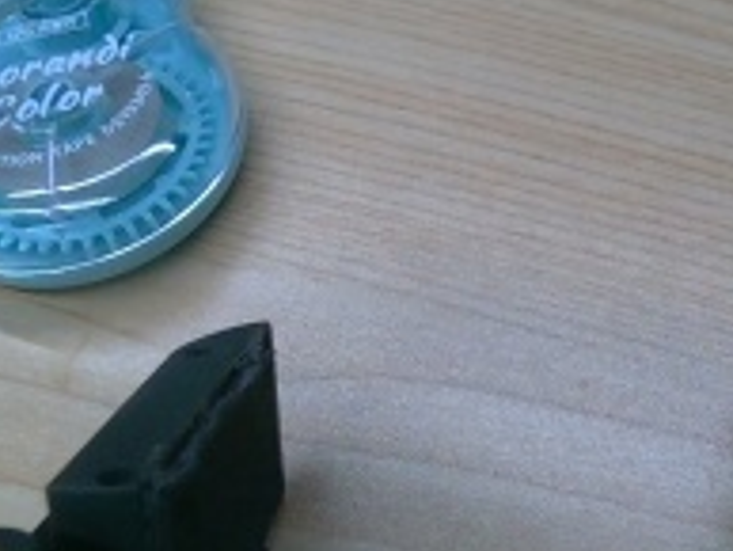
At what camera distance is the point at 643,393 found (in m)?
0.109

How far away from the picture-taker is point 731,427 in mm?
104

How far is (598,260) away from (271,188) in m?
0.053

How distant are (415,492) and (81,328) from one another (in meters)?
0.055

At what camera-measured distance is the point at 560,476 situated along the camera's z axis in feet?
0.340

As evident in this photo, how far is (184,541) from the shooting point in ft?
0.217

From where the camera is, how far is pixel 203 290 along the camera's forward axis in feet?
0.413

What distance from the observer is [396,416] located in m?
0.111

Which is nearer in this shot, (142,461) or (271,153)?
(142,461)

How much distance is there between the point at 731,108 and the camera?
0.135m

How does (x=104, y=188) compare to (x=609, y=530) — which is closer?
(x=609, y=530)

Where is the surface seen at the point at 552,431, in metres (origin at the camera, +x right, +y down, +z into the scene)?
(0.025, 0.021, 0.107)

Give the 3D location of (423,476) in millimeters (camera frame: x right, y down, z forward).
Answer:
(8, 26, 106)

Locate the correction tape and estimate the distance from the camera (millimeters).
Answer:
[70,123], 124 millimeters

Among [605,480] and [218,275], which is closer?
[605,480]

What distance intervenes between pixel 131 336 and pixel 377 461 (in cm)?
4.1

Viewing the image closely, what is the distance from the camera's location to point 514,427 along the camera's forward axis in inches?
4.26
